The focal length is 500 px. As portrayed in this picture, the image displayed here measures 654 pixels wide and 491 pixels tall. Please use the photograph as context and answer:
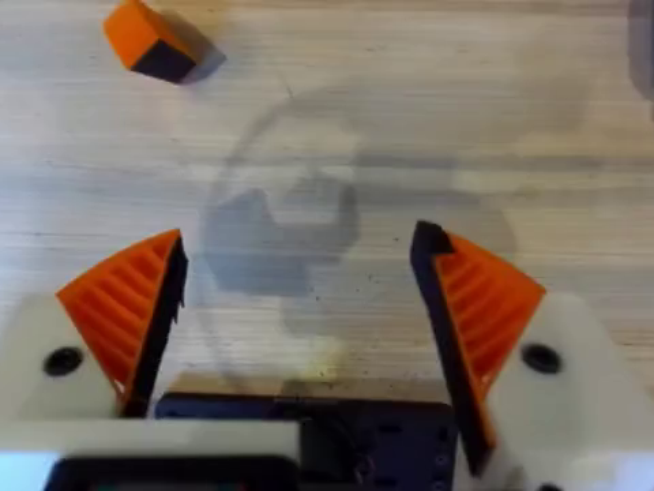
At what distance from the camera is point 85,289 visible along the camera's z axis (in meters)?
0.141

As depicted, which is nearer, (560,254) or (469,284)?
(469,284)

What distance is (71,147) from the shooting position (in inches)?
11.89

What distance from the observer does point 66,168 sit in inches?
11.97

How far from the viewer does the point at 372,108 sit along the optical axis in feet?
1.014

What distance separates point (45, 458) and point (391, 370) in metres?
0.272

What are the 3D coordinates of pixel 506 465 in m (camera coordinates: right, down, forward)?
(0.033, 0.041, 0.097)

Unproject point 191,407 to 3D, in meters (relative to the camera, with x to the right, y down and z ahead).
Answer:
(-0.091, 0.109, 0.331)

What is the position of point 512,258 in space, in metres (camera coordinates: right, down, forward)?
(0.119, 0.008, 0.332)

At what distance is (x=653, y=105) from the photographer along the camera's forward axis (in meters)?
0.318

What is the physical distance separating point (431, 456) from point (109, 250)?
0.253 m

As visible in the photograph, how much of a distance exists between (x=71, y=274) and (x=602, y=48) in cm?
36.1

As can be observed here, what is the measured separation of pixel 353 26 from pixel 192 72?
0.101 m

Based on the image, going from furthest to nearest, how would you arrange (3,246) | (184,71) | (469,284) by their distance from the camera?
(3,246) > (184,71) > (469,284)

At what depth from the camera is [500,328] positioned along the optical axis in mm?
127

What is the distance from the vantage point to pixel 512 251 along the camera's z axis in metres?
0.332

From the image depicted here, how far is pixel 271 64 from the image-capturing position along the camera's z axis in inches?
11.82

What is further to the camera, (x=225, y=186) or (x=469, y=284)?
(x=225, y=186)

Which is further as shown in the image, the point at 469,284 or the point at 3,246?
the point at 3,246

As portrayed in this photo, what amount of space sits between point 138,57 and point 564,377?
0.200 metres

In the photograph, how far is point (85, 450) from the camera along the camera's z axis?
0.303 ft

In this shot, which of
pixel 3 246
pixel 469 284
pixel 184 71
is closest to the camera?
pixel 469 284

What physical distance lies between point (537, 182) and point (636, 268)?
8.8 centimetres
